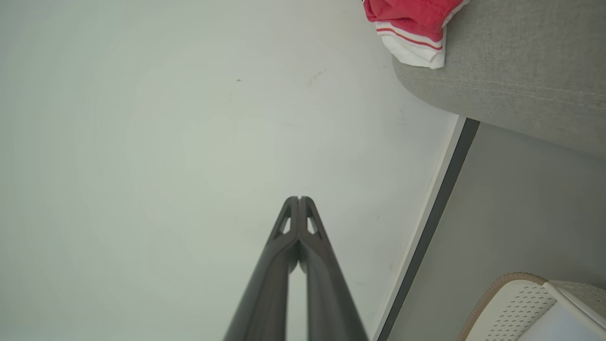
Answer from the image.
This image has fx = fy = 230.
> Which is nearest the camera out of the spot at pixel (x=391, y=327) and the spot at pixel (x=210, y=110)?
The spot at pixel (x=210, y=110)
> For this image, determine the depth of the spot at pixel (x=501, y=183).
51.2 cm
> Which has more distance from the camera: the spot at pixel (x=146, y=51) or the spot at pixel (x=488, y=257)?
The spot at pixel (x=488, y=257)
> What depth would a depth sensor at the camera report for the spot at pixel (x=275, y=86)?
50.7 cm
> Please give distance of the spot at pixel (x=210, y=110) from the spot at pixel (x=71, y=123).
32.7 cm
